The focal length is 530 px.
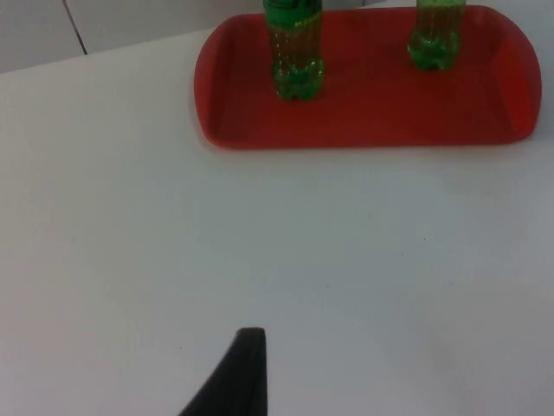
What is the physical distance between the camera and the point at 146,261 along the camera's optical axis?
0.491 meters

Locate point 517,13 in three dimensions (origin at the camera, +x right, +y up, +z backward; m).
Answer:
(0.311, 0.268, -0.702)

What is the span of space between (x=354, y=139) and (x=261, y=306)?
8.59 inches

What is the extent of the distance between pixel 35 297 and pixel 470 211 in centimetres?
40.3

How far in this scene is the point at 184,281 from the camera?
1.552 ft

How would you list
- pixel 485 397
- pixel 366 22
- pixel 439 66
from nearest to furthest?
pixel 485 397, pixel 439 66, pixel 366 22

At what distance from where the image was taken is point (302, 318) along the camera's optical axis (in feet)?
1.445

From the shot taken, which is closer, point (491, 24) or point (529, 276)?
point (529, 276)

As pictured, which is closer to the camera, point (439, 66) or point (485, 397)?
point (485, 397)

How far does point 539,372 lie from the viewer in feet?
1.303

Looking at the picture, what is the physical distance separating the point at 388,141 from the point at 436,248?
0.139 meters

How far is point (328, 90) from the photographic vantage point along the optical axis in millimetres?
624

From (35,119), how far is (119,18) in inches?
6.66

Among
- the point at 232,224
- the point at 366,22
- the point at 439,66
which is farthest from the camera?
the point at 366,22

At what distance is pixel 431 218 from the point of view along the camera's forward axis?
19.50 inches

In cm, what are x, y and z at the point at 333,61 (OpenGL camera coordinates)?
(6.6, 19.2, -65.8)

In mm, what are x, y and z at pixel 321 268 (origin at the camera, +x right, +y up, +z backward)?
(37, -45, -470)

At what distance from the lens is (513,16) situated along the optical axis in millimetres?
697

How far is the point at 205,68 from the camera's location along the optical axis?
623mm

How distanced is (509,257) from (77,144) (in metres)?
0.464

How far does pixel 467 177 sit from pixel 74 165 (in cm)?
41.2

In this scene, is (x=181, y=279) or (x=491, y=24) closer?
(x=181, y=279)

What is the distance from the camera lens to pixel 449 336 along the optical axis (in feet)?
1.379
